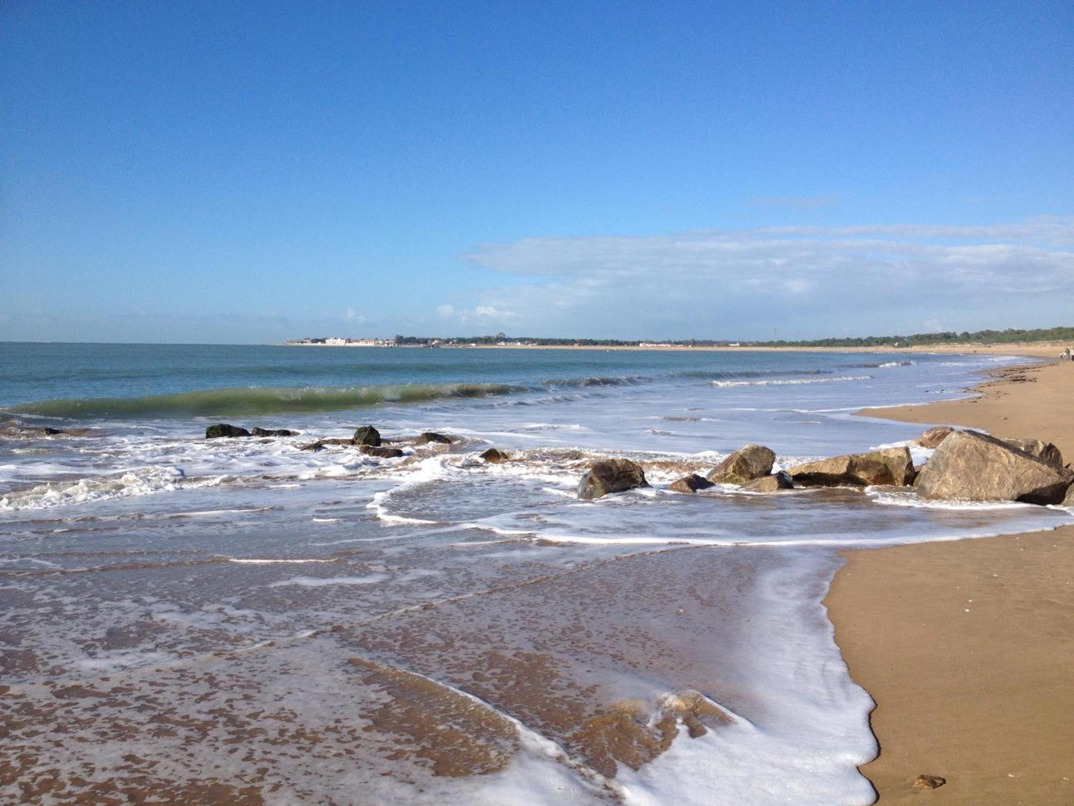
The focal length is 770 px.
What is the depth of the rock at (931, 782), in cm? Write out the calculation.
Endpoints: (913, 781), (946, 782)
True size ≈ 13.1 cm
Size in the image = √((946 − 913)² + (782 − 781)²) = 33 px
Distance = focal length × true size ÷ size in the image = 770 × 13.1 ÷ 33 = 305.7 cm
